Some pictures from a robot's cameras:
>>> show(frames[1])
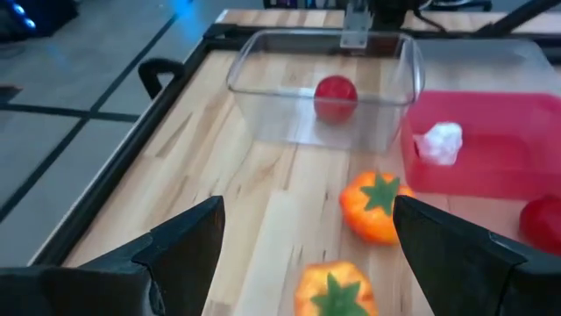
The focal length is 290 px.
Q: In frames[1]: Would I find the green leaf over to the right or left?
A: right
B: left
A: A
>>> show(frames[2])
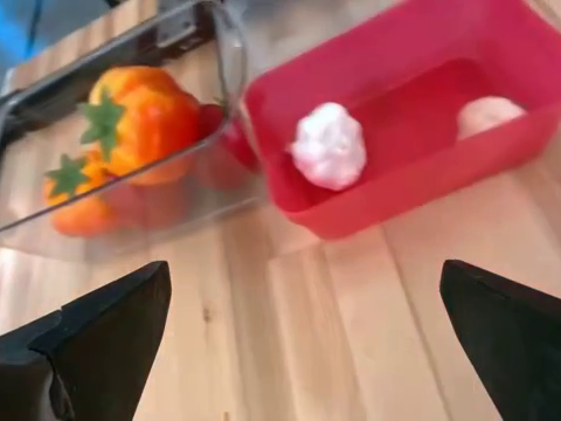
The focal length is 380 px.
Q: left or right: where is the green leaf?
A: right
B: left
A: B
